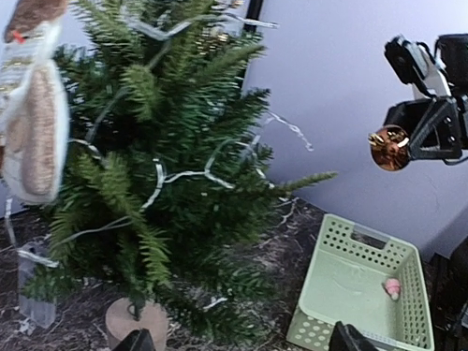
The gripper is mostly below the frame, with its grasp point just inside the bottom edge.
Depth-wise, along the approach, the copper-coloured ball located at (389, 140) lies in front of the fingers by 21.5 cm.
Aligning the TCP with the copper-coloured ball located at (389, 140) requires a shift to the right.
